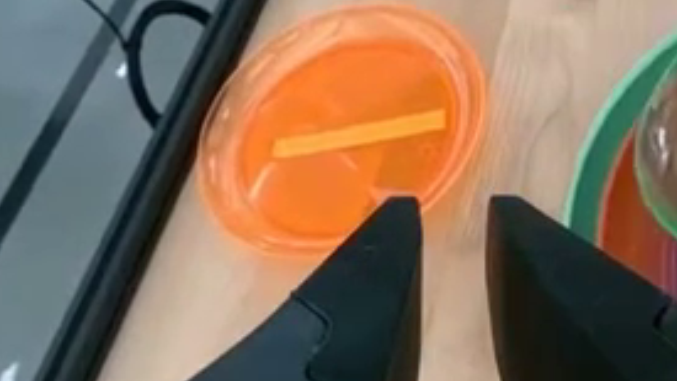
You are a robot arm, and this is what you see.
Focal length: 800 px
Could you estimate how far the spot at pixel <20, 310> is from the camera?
1.65m
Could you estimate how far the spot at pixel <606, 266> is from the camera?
0.08m
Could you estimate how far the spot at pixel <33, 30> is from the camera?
2.17m
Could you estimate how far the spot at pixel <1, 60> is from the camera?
2.15m
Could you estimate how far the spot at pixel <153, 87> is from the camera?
1.66m
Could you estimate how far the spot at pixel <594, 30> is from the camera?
0.40m
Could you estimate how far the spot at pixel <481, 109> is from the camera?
0.39m
